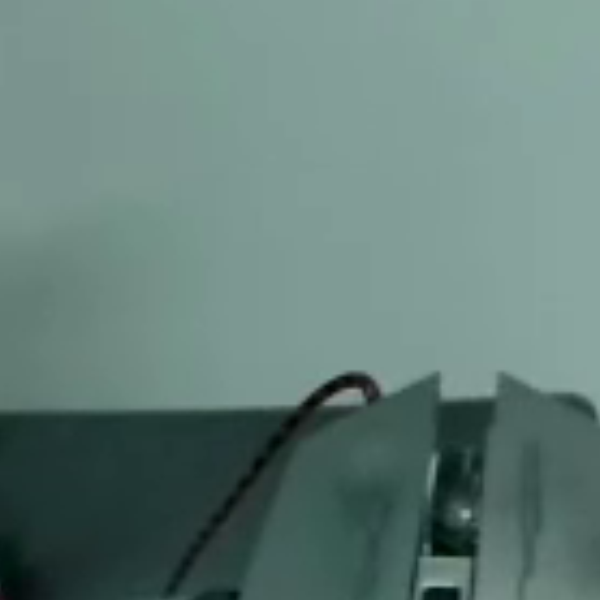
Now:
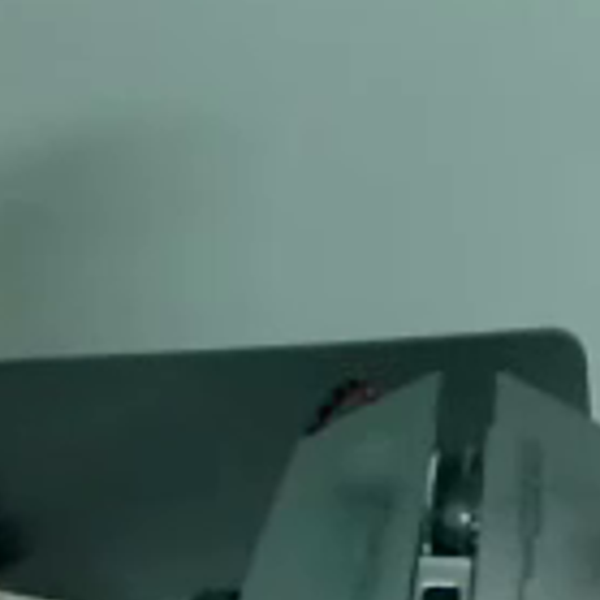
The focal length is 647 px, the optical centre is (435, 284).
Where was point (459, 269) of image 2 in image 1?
[467, 332]
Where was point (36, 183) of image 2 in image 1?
[58, 240]
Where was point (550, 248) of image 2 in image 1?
[553, 312]
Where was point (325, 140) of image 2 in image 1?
[341, 208]
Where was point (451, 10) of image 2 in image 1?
[461, 89]
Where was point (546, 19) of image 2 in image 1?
[550, 98]
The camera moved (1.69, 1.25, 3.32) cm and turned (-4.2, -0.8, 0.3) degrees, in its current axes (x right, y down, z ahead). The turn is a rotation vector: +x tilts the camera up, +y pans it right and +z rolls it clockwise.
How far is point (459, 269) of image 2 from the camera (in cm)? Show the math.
In image 1: (467, 332)
Lens distortion: small
With the camera's turn undone = (467, 332) rotated by (4.2, 0.8, -0.3) degrees = (476, 284)
Disparity in x = 476 − 459 = 17 px
Pixels from centre = 476 − 435 = 41 px
Depth = (focal length × move right − pixels from centre × move ahead) ÷ disparity = (647 × 1.69 − 41 × 3.32) ÷ 17 = (1093.43 − 136.12) ÷ 17 = 957.31 ÷ 17 = 56.3 cm
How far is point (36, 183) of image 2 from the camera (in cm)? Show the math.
In image 1: (58, 240)
Lens distortion: too large to triangulate
Depth ≈ 61.5 cm
